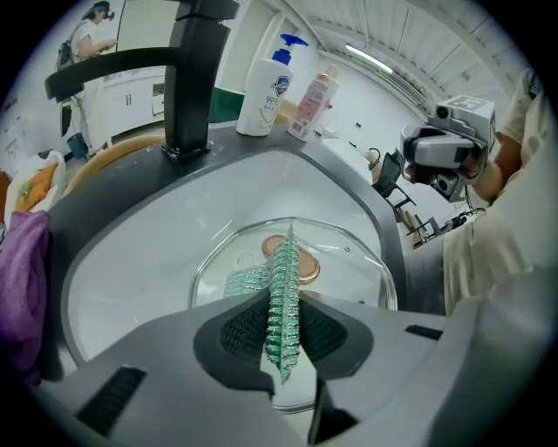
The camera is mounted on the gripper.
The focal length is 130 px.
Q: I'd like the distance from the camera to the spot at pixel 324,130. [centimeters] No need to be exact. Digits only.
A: 315
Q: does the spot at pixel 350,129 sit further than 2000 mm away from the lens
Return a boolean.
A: true
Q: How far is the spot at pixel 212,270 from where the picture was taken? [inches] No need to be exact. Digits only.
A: 8
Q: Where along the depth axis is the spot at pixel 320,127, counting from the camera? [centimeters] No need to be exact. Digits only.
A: 332
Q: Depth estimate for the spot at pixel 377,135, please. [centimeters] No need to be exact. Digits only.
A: 263
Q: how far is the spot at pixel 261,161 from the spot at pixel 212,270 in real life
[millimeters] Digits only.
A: 211
